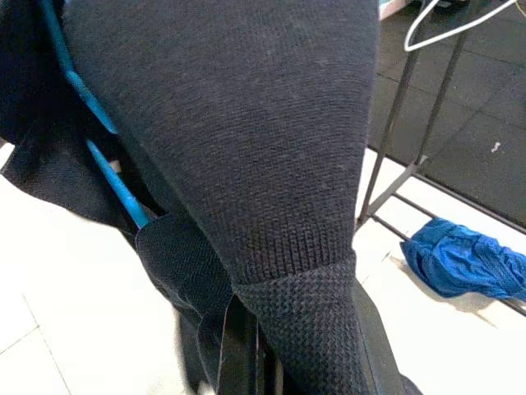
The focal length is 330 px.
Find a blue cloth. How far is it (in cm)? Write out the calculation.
Location: (459, 261)
Edges: (462, 293), (465, 227)
Apparent span = sqrt((465 - 462)^2 + (293 - 227)^2) = 66 px
Real span: about 16.4 cm
Distance = focal length * real span / apparent span = 330 * 16.4 / 66 = 82.0 cm
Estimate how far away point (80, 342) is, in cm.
90.5
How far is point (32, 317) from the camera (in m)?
0.973
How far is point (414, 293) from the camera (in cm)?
87.1
